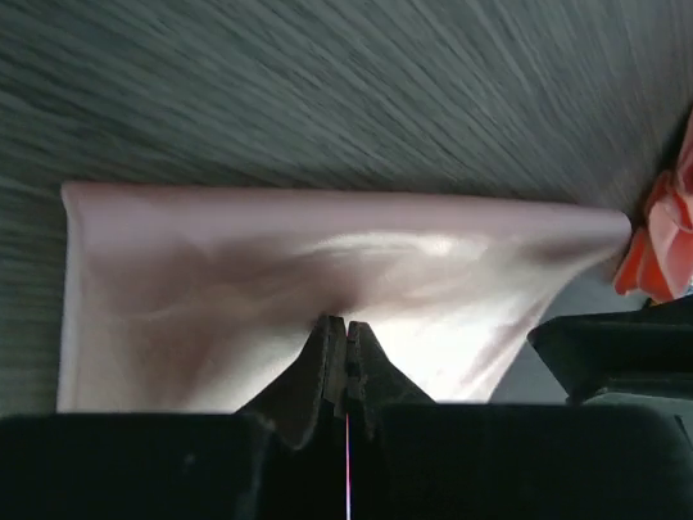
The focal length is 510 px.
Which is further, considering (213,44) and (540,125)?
(540,125)

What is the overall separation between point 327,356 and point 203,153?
0.050 metres

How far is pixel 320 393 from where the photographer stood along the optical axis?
8.9 centimetres

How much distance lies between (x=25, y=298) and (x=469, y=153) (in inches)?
4.80

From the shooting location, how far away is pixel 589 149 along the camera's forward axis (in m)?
0.216

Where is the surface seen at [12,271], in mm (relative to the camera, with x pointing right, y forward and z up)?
(-55, 83, -2)

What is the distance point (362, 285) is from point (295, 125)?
0.057 metres

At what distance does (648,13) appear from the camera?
0.184 meters

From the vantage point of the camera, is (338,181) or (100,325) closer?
(100,325)

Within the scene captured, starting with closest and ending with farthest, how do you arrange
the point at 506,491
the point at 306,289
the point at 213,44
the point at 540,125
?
the point at 506,491 < the point at 213,44 < the point at 306,289 < the point at 540,125

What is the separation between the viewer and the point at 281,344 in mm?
140

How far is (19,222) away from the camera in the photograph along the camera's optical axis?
8.0 centimetres

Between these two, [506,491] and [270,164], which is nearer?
[506,491]

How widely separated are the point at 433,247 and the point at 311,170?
5.9 cm

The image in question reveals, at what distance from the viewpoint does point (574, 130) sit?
0.644 ft

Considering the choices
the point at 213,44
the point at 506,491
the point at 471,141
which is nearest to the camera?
the point at 506,491

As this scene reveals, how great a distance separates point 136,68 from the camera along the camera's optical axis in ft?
0.260

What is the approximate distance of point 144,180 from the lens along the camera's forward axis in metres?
0.090

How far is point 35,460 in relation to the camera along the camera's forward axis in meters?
0.032

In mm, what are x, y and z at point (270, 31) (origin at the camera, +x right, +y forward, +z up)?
(-14, 91, 41)

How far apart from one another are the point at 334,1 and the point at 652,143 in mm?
242

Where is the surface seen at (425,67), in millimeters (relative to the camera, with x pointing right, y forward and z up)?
(19, 122, 47)

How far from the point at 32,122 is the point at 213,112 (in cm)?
2.9
